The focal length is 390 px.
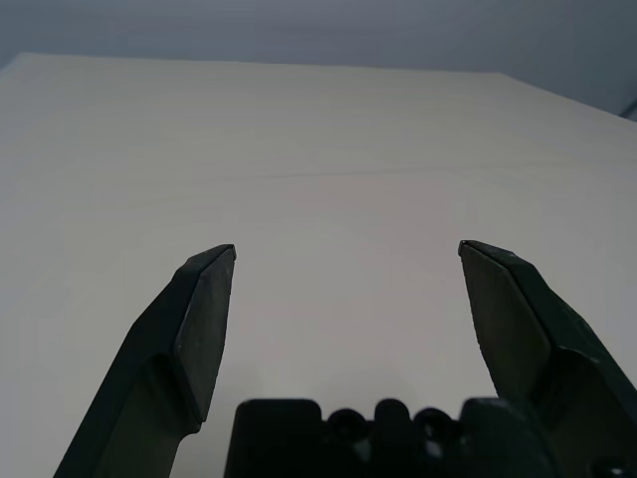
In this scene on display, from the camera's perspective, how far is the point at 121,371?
72 mm

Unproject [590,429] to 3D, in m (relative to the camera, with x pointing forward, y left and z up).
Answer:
(0.074, -0.051, -0.036)

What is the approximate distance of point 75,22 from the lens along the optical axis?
0.602 m

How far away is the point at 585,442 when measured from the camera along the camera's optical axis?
0.075 meters

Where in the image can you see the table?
(338, 149)

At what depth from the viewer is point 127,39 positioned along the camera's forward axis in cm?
63.3

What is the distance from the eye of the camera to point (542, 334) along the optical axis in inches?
3.21

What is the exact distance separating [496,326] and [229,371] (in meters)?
0.152

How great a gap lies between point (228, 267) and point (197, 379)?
0.038m

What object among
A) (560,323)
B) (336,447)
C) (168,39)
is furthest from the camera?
(168,39)

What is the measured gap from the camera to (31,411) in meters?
0.183

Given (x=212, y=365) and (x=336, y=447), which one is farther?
(x=212, y=365)

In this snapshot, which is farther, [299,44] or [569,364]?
[299,44]

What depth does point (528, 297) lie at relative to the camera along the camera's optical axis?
0.295 ft

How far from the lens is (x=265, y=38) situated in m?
0.691

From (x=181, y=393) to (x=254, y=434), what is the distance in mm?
30

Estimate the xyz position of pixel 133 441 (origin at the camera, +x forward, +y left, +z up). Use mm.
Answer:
(69, 33, -36)

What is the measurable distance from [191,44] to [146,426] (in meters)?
0.720
